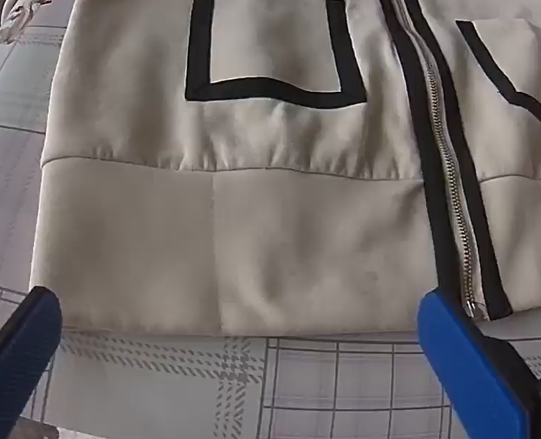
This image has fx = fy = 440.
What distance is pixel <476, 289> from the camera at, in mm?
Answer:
224 mm
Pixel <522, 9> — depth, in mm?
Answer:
366 mm
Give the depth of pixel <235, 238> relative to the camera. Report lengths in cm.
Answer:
22.0 cm
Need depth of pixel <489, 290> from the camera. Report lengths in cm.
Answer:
22.5 cm
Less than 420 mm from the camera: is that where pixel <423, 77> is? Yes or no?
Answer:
yes
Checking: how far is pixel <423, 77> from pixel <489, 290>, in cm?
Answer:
15.0 cm
